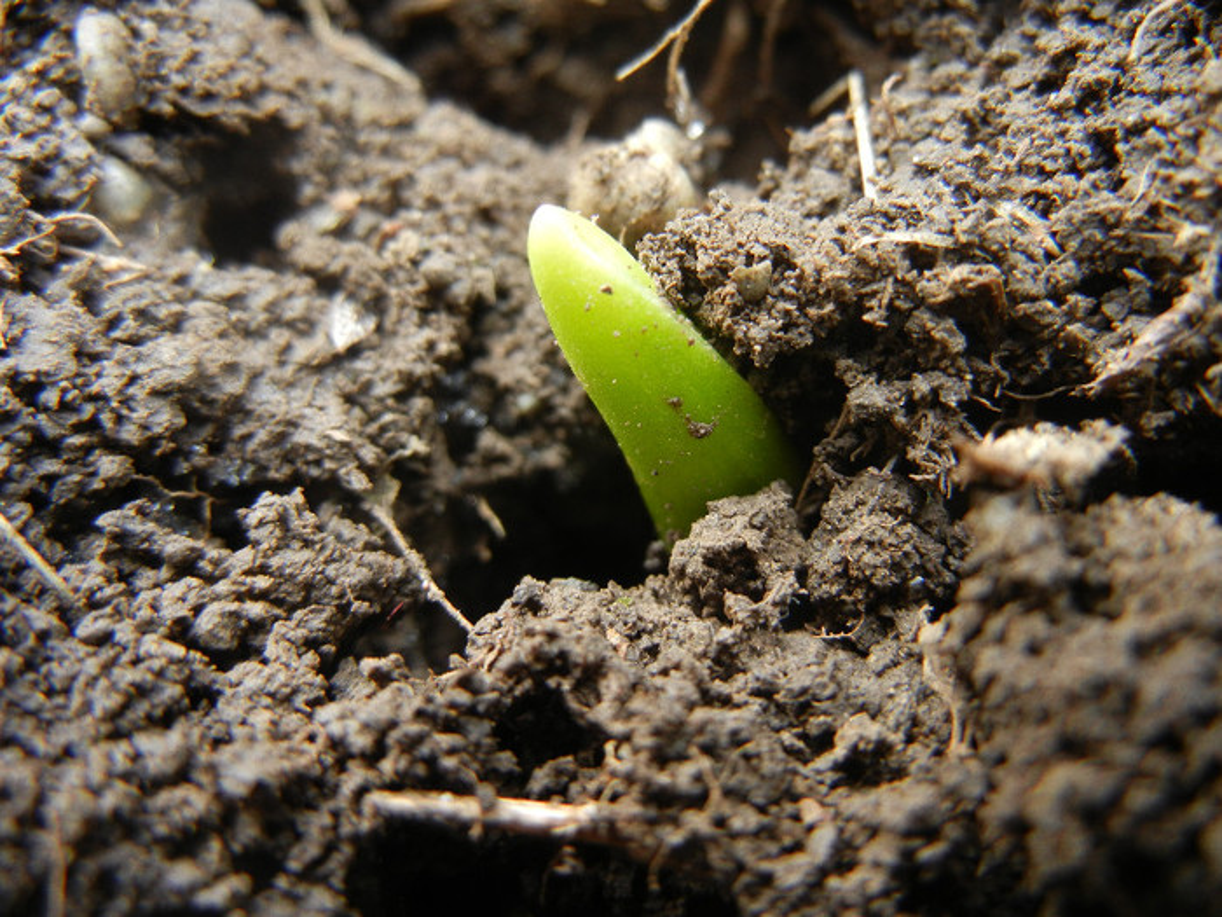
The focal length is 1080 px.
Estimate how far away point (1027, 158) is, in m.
0.071
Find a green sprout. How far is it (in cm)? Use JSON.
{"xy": [653, 376], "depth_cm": 7.2}
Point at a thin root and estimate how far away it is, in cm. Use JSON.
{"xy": [418, 566], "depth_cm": 7.6}
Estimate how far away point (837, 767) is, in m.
0.061
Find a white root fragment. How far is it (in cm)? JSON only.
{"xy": [501, 814], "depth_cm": 5.9}
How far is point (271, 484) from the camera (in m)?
0.075
